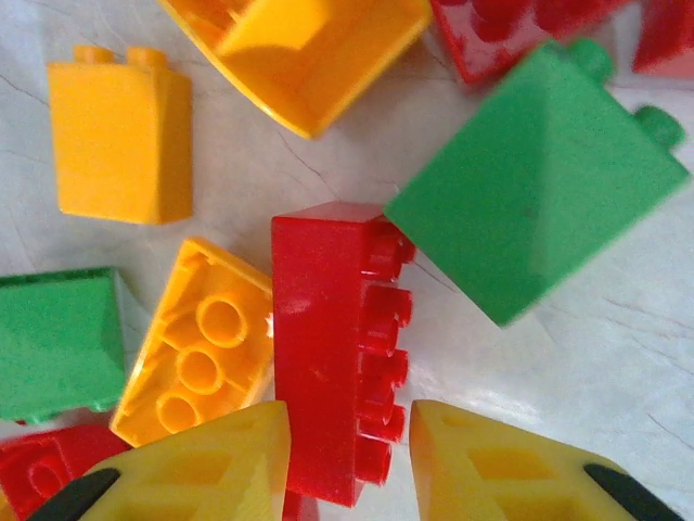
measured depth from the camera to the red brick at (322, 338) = 8.8 centimetres
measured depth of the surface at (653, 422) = 10.5 centimetres
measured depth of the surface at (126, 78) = 10.1 centimetres
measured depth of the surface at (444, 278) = 11.0 centimetres
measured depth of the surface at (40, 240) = 13.8 centimetres
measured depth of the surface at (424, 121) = 10.2 centimetres
